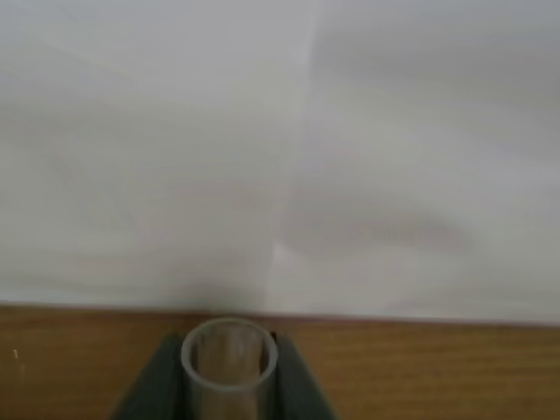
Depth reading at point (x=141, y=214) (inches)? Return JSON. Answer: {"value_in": 10.4}
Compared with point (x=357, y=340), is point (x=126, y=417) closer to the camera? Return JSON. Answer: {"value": true}
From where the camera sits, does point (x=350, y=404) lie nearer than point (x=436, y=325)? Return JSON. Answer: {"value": true}
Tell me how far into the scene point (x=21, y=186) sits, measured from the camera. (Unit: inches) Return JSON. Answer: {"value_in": 9.7}
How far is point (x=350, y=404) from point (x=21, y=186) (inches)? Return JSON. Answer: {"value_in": 8.6}
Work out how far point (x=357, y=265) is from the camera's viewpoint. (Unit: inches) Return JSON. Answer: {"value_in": 11.8}
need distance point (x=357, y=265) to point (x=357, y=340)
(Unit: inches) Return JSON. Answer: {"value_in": 1.9}
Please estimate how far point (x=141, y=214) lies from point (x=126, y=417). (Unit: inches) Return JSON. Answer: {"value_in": 8.0}
